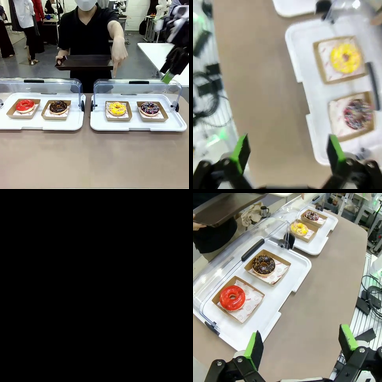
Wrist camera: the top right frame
The actual distance between the yellow donut located at (346, 58) and the dark sprinkled donut located at (357, 113) is close to one hundred sixty-five millimetres.
The range from the camera to the yellow donut located at (346, 58) is three hundred eighty-nine millimetres.
Pixel (265, 47) is at a depth of four hundred forty-two millimetres.
